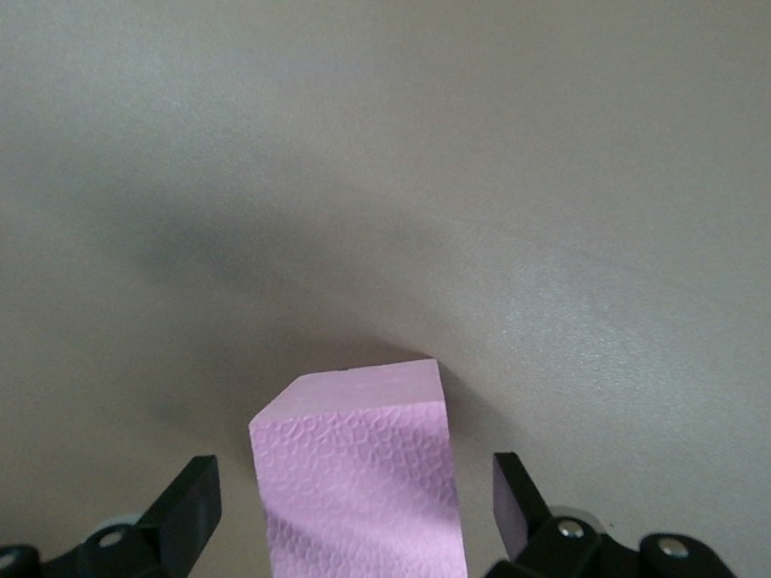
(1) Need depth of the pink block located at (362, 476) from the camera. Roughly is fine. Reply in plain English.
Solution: The pink block located at (362, 476) is at a depth of 13 cm.
